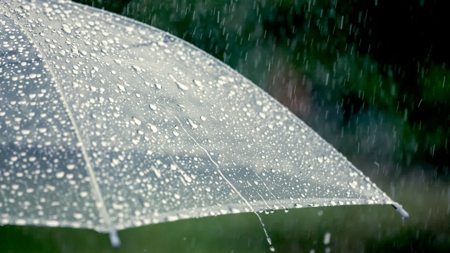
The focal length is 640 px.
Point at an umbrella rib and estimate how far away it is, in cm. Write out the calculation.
Position in the image: (84, 151)
Endpoints: (12, 15), (118, 245)
Apparent size = √((118 - 12)² + (245 - 15)²) = 253 px
True size ≈ 30.0 cm
Depth = focal length · true size / apparent size = 640 · 30.0 / 253 = 75.9 cm
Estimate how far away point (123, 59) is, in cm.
99.5
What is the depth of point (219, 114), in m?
1.037
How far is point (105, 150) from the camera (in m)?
0.817
